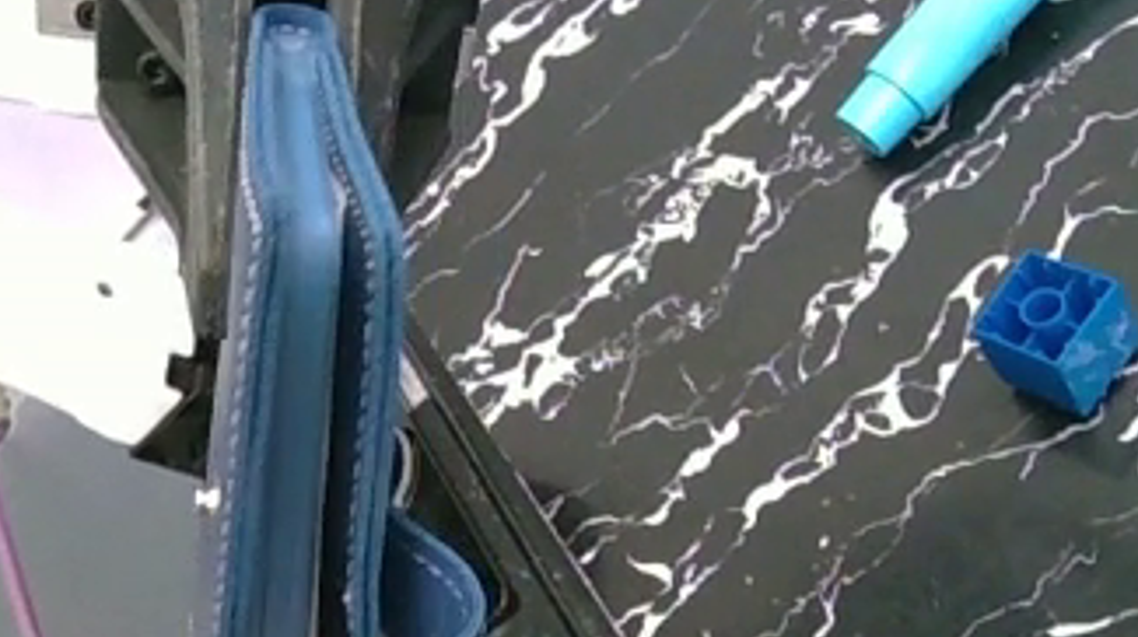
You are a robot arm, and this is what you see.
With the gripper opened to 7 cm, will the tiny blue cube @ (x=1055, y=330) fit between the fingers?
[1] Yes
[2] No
[1]
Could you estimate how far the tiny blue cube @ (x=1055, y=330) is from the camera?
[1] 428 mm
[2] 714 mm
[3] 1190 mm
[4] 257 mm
[1]
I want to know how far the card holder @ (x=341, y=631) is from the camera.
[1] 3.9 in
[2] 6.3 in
[2]
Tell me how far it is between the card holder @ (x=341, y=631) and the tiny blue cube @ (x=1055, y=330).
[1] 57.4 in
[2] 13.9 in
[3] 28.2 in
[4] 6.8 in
[2]
